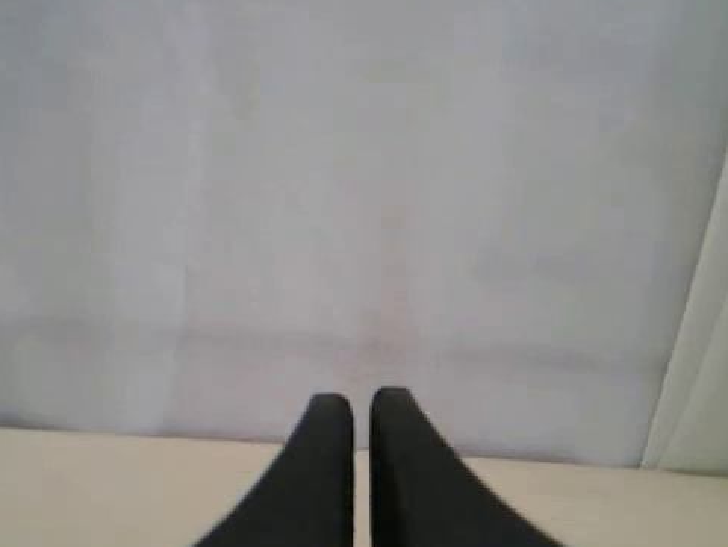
(1) Tell me how far into the scene the spot at 669,302 sits, measured from the camera. Use m. Number only.
Solution: 0.732
(2) Under 1m from the camera, the spot at 235,452?
Solution: yes
(3) How far is the spot at 598,306 to the spot at 21,241? Use m. Number only.
Solution: 0.551
(4) Work out how far the spot at 598,306 is from the camera's viewpoint. Use m. Number only.
Solution: 0.731
